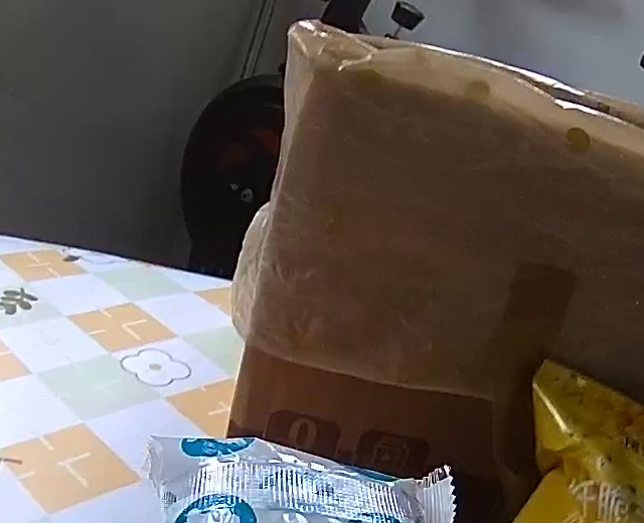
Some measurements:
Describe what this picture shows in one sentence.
A large brown box partly covered in clear plastic stands by a checked tabletop, with a blue-and-white wrapped packet and a yellow packet in front of it and a dark round object behind.
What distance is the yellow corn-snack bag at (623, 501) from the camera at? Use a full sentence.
The estimated depth of the yellow corn-snack bag at (623, 501) from the camera is 28.6 cm.
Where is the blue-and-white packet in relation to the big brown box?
The blue-and-white packet is in front of the brown box.
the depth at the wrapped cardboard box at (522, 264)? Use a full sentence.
The distance from the camera to the wrapped cardboard box at (522, 264) comes out to 31.4 cm.
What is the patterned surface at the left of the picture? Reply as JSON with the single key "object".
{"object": "table with a checked covering"}
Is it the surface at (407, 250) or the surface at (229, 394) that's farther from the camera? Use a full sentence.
Checking the surface at (407, 250) against the surface at (229, 394), the farther from the camera turns out to be the surface at (229, 394).
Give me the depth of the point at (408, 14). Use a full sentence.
The z-distance from the camera to the point at (408, 14) is 122.8 cm.
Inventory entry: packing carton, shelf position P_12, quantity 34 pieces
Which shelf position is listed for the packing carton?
Position P_12
